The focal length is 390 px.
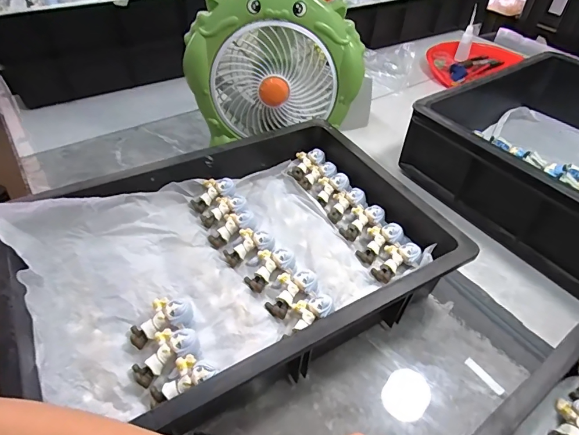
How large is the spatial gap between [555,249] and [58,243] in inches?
24.68

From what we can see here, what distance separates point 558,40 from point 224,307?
8.516 ft

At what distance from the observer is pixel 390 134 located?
76.8 cm

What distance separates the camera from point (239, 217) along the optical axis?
0.491 meters

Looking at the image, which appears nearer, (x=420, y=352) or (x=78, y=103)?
(x=420, y=352)

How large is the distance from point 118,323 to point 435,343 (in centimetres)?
35.1

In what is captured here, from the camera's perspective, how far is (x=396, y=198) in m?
0.502

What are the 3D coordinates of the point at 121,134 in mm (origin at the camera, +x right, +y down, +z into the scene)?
(-346, -171, 796)

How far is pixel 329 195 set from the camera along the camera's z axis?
0.548 metres

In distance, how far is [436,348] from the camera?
0.437m

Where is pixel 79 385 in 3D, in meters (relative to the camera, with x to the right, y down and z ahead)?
(-0.197, 0.158, 0.362)

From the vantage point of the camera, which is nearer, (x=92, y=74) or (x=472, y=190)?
(x=472, y=190)

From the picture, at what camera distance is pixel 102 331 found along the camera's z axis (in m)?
0.408

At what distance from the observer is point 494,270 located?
52.7 centimetres

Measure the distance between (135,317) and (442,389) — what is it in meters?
0.334

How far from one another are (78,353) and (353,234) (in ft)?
1.092

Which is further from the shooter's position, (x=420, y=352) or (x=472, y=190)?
(x=472, y=190)

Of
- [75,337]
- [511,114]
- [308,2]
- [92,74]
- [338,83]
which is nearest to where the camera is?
[75,337]

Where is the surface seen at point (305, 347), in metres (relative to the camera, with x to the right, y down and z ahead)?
(0.014, 0.111, 0.330)

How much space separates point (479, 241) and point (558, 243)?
0.333ft

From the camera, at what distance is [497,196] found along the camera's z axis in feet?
1.753

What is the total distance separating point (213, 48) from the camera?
0.530 metres

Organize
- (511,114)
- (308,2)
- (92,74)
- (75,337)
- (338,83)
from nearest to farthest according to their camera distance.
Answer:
(75,337)
(308,2)
(338,83)
(511,114)
(92,74)
